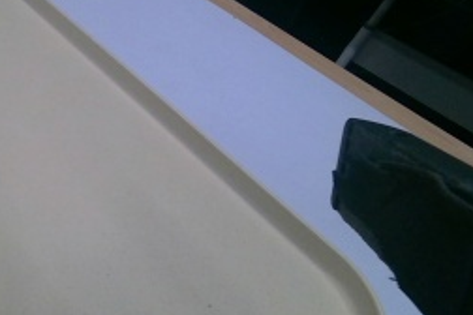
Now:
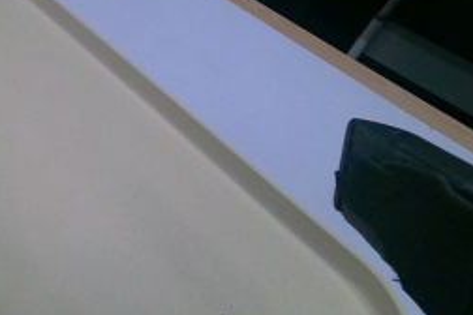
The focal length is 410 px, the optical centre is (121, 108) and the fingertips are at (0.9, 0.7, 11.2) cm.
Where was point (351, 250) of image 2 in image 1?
[335, 249]
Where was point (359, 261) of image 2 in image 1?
[343, 260]
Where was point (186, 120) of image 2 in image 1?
[178, 123]
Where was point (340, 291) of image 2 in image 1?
[323, 287]
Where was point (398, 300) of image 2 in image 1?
[377, 297]
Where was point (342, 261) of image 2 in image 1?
[325, 259]
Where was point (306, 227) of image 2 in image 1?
[292, 226]
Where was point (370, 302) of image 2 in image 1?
[351, 298]
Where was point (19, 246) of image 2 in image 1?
[18, 241]
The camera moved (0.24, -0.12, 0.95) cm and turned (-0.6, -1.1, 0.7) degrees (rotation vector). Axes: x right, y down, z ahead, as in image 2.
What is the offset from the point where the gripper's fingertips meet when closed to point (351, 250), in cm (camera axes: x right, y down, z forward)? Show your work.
Same point in image 1: (335, 249)
Lens distortion: small
Corrected for the turn = (335, 249) rotated by (0.6, 1.1, -0.7) degrees = (346, 243)
Shift in y = 243 - 250 = -7 px, too small to triangulate
Estimated depth ≈ 19.5 cm
Right of the camera ≈ 11.1 cm
Down from the camera ≈ 6.8 cm
Offset = (right, down, depth) - fingertips = (11.1, 6.8, 19.5) - (0.9, 0.7, 11.2) = (10.2, 6.1, 8.3) cm
Would the fingertips close on that exact spot? no
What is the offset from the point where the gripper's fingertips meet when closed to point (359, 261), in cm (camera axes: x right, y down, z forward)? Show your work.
Same point in image 1: (343, 260)
Lens distortion: small
Corrected for the turn = (343, 260) rotated by (0.6, 1.1, -0.7) degrees = (354, 254)
Shift in y = 254 - 261 = -7 px, too small to triangulate
Estimated depth ≈ 19.2 cm
Right of the camera ≈ 11.3 cm
Down from the camera ≈ 7.3 cm
Offset = (right, down, depth) - fingertips = (11.3, 7.3, 19.2) - (0.9, 0.7, 11.2) = (10.4, 6.6, 8.0) cm
Would the fingertips close on that exact spot? no
